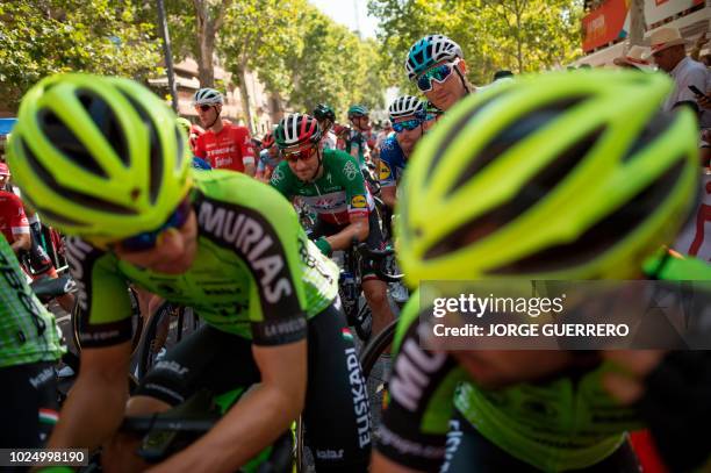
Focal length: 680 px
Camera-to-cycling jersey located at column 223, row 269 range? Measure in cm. 113.9
